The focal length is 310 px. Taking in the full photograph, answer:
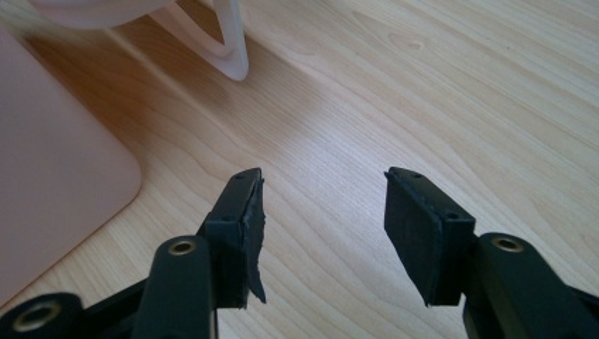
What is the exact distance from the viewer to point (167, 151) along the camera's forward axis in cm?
21.4

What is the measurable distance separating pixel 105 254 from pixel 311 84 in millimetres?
181

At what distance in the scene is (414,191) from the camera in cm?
8.5

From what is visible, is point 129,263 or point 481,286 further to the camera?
point 129,263

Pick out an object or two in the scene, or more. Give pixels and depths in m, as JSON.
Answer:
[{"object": "box wall", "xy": [57, 175], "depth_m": 0.146}]

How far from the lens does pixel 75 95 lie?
236 mm

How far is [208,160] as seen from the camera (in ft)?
0.693

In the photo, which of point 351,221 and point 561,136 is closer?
point 351,221

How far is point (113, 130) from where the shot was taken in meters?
0.222

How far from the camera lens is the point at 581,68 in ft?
0.801

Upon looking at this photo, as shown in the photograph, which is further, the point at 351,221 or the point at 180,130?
the point at 180,130

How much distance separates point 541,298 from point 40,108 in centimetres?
16.9

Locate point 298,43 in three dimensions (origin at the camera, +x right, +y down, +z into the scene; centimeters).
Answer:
(0.0, -10.5, 25.5)

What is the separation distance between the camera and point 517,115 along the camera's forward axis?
0.740ft

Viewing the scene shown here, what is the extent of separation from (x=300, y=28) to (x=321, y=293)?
210mm

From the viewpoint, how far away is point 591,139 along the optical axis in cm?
21.7

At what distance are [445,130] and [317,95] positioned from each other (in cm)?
9.7

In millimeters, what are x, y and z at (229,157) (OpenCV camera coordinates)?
(-48, -8, 212)
